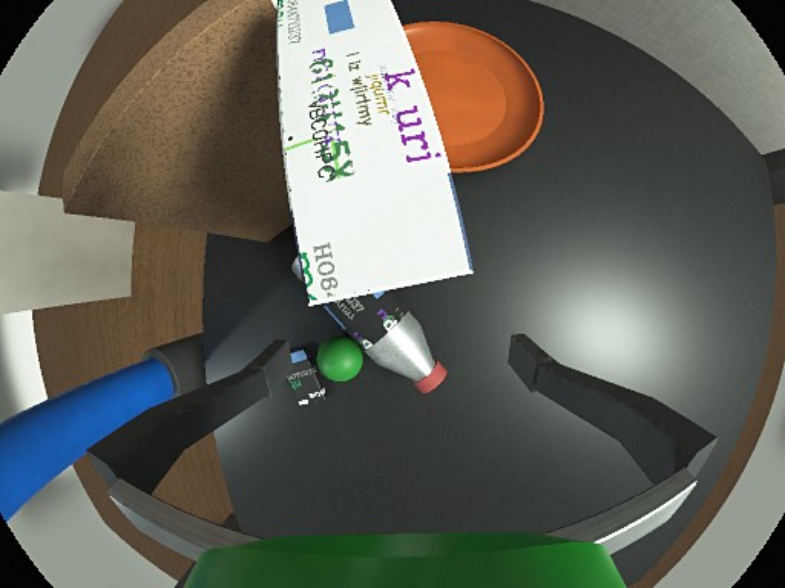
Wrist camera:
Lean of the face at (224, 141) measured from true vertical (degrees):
0°
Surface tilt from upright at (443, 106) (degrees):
90°
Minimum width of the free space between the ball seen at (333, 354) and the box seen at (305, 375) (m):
0.019 m
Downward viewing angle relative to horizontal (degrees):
84°
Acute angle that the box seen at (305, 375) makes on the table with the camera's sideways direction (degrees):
71°
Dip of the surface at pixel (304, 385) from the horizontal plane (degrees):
0°
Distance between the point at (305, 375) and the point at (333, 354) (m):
0.063 m
